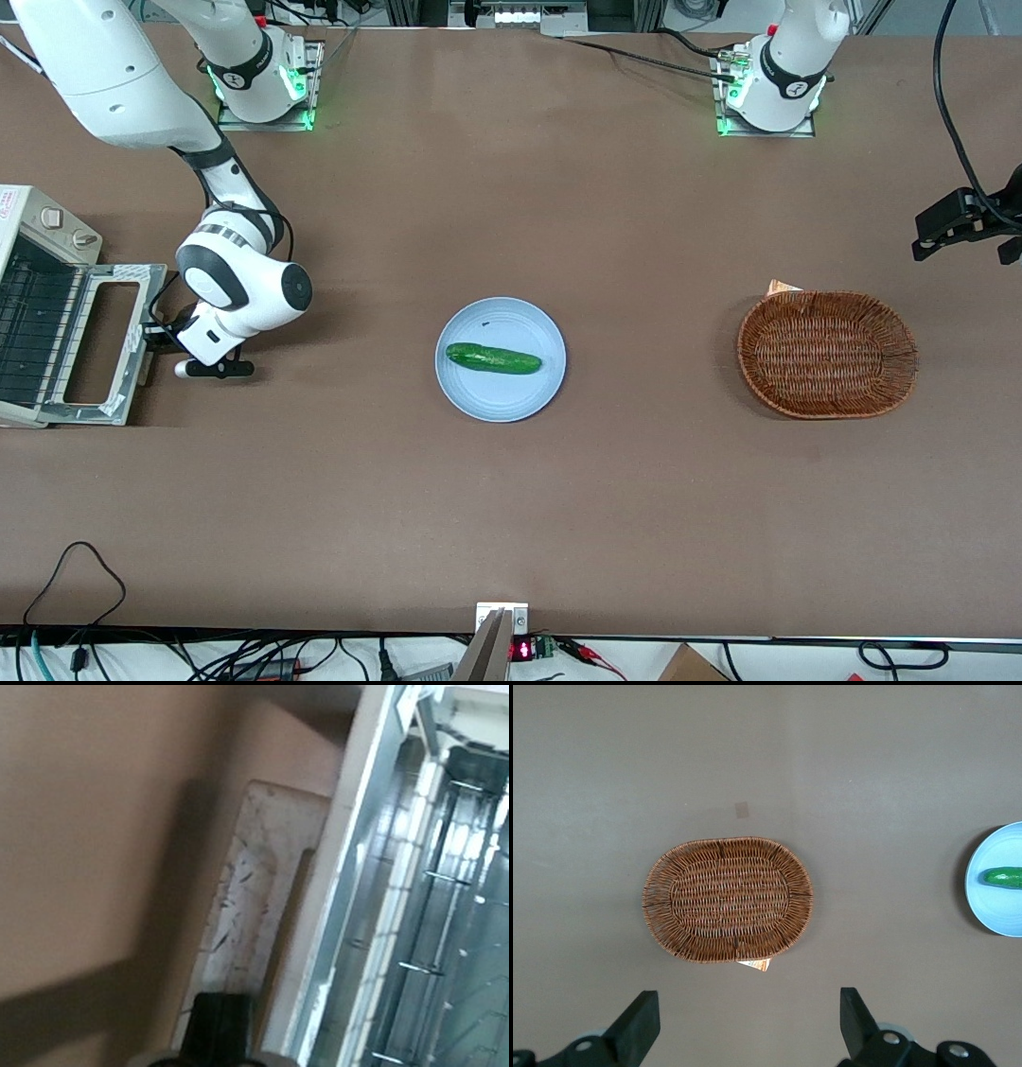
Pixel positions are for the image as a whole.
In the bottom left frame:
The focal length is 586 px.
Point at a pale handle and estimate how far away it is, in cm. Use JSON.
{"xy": [238, 908], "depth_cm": 16.1}
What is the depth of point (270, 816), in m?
0.166
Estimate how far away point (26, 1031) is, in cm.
15.6
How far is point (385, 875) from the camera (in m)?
0.278
